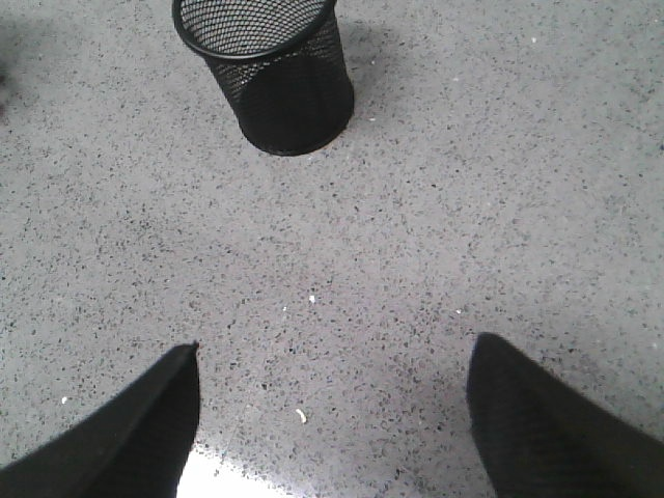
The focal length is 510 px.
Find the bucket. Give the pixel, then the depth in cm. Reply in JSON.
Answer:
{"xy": [272, 73], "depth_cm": 26.5}

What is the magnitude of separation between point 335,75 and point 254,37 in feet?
0.23

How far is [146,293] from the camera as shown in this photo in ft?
1.03

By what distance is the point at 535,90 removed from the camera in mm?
331

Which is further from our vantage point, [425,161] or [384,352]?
[425,161]

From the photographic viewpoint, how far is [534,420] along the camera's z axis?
0.272ft

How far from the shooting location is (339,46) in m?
0.30

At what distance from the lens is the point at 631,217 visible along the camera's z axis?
0.946 ft

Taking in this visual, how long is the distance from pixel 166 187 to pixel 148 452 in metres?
0.28

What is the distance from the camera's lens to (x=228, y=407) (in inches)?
11.07

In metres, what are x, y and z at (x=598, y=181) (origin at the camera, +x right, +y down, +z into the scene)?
(0.153, -0.033, 0.300)

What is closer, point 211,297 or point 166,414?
point 166,414

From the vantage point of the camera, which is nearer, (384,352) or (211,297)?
(384,352)

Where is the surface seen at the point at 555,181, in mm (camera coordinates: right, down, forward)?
(131, -34, 304)

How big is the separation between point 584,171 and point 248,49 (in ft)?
0.74

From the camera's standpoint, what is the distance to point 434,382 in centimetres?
27.0

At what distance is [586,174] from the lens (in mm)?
302

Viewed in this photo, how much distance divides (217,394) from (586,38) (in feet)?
1.06
